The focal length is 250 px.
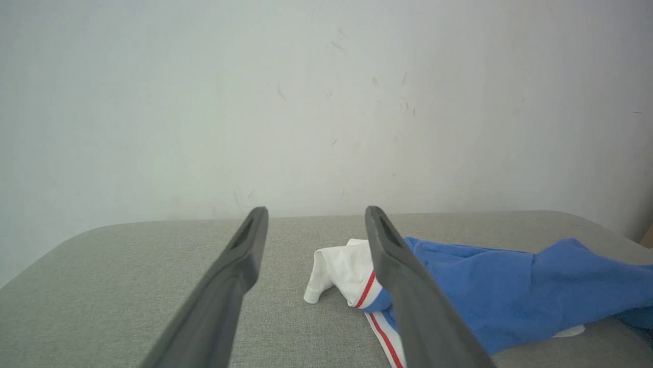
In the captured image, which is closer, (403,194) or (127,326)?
(127,326)

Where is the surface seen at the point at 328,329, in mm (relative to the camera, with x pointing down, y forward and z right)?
(150, 252, 3)

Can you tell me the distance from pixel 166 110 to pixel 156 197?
0.696 ft

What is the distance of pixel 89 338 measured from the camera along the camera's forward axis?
0.781ft

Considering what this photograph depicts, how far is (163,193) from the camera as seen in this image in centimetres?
59.1

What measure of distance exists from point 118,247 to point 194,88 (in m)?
0.319

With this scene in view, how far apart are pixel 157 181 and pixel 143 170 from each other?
3.6 centimetres

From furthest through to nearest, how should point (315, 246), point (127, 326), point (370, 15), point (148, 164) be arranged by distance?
point (148, 164), point (370, 15), point (315, 246), point (127, 326)

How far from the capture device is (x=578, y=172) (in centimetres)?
68.2

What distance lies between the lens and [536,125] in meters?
0.611

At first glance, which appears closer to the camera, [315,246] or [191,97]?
[315,246]

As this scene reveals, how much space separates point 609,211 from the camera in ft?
2.484

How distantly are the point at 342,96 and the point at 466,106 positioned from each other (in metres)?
0.288

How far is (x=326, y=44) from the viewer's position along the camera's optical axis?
0.497m

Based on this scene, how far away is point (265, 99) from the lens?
529 mm

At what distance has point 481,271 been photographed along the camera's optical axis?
0.835ft

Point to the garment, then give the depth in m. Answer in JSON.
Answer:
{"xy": [490, 291], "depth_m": 0.244}

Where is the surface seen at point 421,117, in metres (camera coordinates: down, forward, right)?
(-0.140, 0.575, 0.218)
